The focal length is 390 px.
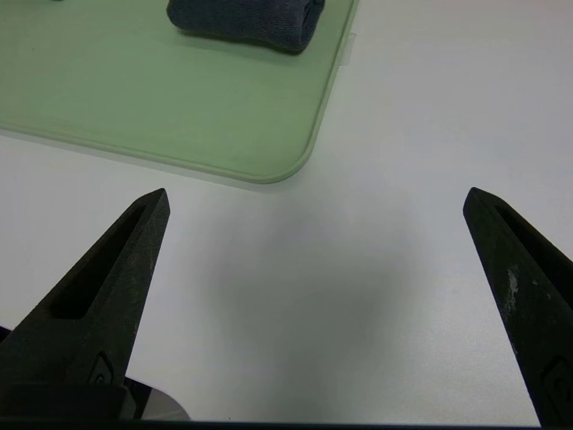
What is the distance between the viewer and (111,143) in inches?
11.93

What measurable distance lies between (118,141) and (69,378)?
274mm

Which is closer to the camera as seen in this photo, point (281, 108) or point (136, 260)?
point (136, 260)

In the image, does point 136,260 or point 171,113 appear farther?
point 171,113

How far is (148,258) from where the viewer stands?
10.2 centimetres

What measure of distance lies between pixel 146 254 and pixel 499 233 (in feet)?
0.301

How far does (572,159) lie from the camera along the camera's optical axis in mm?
240

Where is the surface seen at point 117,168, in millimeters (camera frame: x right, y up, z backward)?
(-130, 36, -297)

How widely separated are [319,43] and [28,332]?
0.288 m

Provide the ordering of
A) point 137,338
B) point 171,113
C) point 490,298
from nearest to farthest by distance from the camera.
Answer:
point 490,298 < point 137,338 < point 171,113

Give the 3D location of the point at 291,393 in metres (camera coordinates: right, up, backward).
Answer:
(0.003, -0.103, -0.223)

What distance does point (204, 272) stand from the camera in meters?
0.256

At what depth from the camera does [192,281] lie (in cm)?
25.6

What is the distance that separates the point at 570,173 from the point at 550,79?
2.74 inches

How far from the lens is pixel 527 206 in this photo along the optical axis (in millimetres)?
235

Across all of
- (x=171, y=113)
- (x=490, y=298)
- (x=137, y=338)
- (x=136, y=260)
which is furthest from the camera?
(x=171, y=113)

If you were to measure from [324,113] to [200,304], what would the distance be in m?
0.158

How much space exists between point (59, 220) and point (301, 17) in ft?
0.764

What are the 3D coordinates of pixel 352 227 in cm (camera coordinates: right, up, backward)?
(4.2, -0.8, -24.9)

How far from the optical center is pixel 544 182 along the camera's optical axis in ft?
0.780

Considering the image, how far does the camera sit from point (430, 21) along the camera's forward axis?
0.292 meters

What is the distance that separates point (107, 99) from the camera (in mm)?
319

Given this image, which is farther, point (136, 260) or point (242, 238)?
point (242, 238)
